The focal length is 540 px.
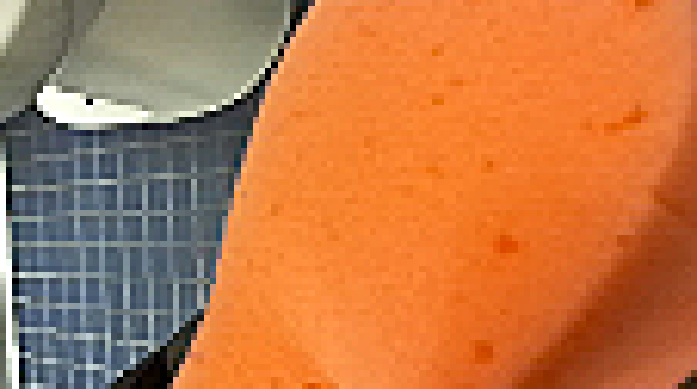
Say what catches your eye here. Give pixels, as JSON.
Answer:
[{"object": "small orange-red foam sponge", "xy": [502, 194]}]

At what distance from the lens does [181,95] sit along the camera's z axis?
66.3 cm

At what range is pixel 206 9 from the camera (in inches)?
23.58

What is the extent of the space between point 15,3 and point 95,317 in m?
0.644

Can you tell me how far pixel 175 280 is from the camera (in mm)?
788

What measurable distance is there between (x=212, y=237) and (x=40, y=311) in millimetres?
420

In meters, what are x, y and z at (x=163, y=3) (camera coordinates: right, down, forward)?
(-0.193, -0.199, 0.557)

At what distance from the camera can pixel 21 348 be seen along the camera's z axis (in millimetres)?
952

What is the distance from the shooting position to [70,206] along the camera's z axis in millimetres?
877

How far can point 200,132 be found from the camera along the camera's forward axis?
0.756m

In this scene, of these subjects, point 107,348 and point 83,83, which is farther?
point 107,348

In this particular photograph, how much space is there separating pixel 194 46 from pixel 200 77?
4.7 centimetres

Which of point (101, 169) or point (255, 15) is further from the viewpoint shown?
point (101, 169)

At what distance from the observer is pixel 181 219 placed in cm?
77.7

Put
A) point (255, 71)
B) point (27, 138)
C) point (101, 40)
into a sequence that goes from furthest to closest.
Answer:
point (27, 138)
point (255, 71)
point (101, 40)

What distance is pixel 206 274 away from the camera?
0.761 meters

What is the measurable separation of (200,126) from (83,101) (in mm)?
215

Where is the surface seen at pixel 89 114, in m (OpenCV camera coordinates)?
(-0.400, -0.124, 0.816)
